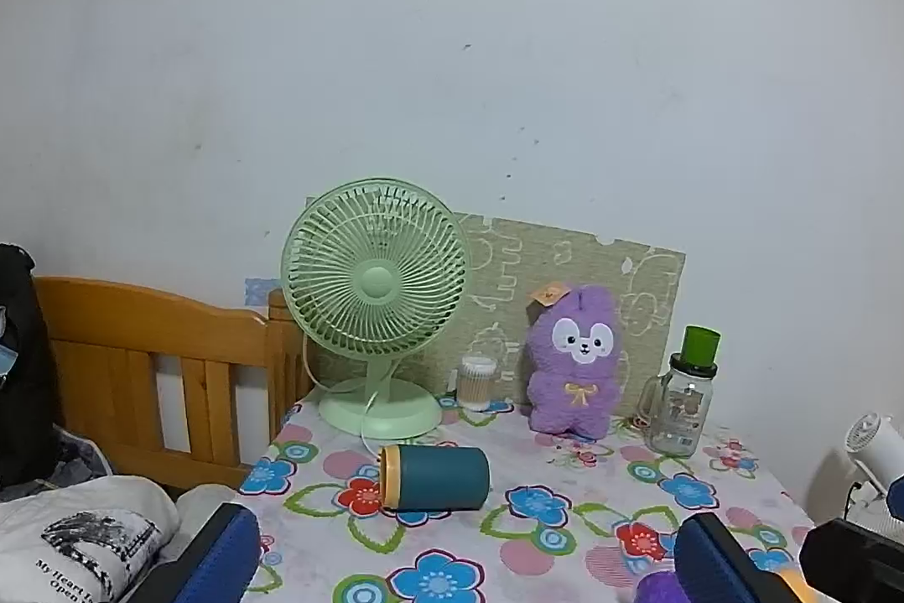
> In image coordinates, must the teal cup move up or down to reach the fan?
Up
> Does the teal cup exceed the width that fits between gripper fingers opened to 0.03 m? (yes/no)
Yes
